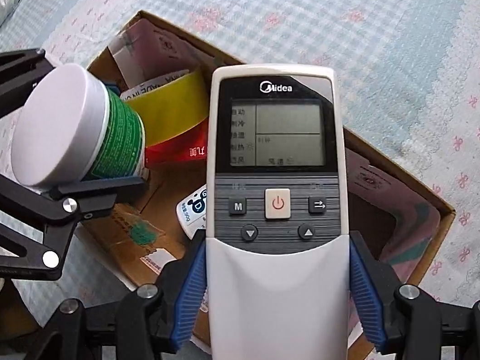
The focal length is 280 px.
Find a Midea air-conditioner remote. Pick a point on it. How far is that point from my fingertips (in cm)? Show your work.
Where the fingertips would meet: at (279, 238), depth ~ 12.9 cm
Midea air-conditioner remote: at (276, 201), depth ~ 10.6 cm
Forward = object depth - fingertip depth = 10.6 - 12.9 = -2.3 cm
Right of the fingertips ~ -0.1 cm
Down from the fingertips ~ -2.1 cm
Distance = sqrt(forward**2 + right**2 + down**2) = sqrt((-2.3)**2 + (-0.1)**2 + (-2.1)**2) = 3.1 cm
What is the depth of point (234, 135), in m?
0.112
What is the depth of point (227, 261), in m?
0.100
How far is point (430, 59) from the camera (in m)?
0.280
